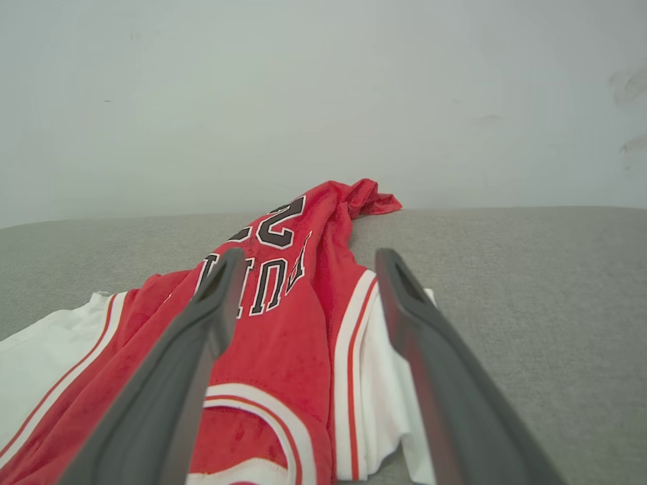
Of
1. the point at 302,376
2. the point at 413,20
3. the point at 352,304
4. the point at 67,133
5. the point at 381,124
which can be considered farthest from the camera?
the point at 67,133

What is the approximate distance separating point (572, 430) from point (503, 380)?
0.136 feet

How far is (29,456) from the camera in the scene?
0.622 ft

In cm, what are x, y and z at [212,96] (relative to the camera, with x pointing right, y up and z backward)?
(-18.5, 24.4, -53.2)

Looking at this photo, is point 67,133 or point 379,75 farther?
point 67,133

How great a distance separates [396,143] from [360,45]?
6.07 inches

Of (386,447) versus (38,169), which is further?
(38,169)

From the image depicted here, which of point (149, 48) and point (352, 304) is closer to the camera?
point (352, 304)

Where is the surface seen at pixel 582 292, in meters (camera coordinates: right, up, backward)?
(0.210, -0.041, -0.270)

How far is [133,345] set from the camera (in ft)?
0.774

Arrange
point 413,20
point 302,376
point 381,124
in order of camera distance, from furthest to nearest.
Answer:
point 381,124 → point 413,20 → point 302,376

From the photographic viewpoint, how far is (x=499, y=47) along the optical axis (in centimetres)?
44.1

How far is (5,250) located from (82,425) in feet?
1.393

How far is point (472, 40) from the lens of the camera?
44.1cm

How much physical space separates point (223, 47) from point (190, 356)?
0.547m

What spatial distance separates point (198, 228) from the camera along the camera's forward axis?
1.425 ft

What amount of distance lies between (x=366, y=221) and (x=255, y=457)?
0.288 m

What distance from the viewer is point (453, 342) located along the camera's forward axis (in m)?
0.073

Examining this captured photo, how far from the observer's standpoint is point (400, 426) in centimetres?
17.0

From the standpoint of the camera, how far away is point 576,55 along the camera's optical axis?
431 millimetres

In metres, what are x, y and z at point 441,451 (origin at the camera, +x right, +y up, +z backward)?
(0.023, -0.040, -0.063)

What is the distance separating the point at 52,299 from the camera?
1.080ft

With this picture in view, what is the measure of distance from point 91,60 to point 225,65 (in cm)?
24.8
